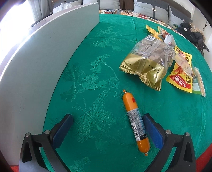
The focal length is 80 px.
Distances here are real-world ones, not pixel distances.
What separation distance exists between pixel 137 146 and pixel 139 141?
13mm

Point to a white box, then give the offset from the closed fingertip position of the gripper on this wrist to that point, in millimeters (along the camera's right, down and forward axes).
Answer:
(55, 44), offset (-84, -113, -32)

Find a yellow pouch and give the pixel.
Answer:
(181, 78)

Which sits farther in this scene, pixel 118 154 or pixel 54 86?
pixel 54 86

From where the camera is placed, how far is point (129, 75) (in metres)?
0.14

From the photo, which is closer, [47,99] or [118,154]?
[118,154]

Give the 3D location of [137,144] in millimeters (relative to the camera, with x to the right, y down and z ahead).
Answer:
(43, 73, 89)

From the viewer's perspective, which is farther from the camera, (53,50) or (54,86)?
(54,86)

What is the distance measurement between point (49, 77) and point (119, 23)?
1.091 ft

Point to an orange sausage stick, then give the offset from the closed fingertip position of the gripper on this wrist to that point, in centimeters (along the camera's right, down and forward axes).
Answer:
[135, 121], offset (3.8, 0.6, -3.3)

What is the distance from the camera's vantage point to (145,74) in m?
0.11

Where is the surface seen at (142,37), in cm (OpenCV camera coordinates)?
(11.3, -16.9, 20.0)

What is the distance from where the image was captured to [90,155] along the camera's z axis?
88 millimetres

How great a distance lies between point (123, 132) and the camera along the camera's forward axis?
4.04 inches

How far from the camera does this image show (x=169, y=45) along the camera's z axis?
17.0 centimetres

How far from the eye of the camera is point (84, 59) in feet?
0.52

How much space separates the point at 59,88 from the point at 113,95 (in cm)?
9.6

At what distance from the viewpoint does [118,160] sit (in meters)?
0.08

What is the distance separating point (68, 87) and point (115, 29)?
9.82 inches

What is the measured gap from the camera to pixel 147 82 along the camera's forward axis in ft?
0.36
